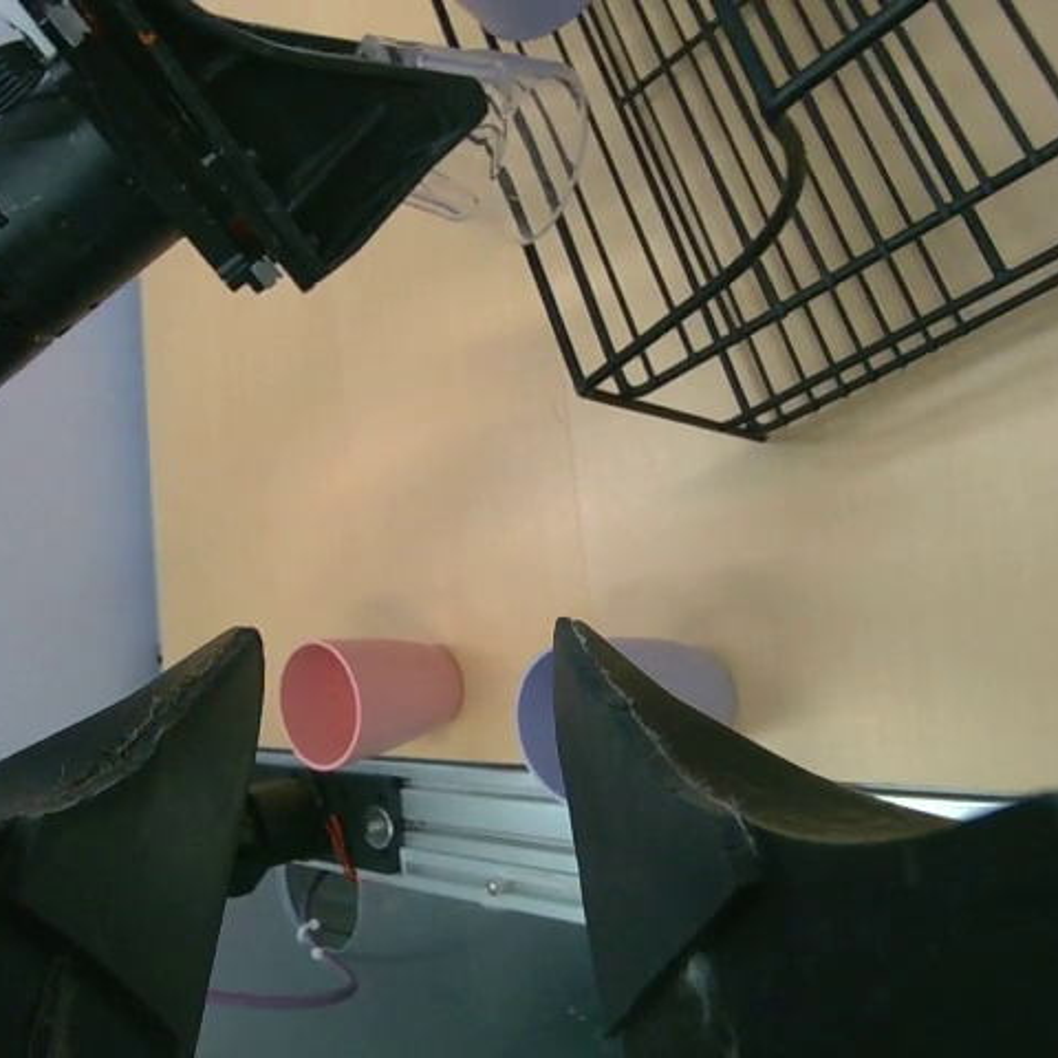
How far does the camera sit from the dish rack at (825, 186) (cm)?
Maybe 42.2 cm.

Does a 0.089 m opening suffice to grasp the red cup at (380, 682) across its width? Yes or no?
Yes

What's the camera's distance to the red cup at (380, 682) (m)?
Around 0.515 m.

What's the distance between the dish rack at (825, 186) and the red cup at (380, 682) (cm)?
Roughly 35.3 cm.

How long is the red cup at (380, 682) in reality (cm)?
close to 11.5 cm

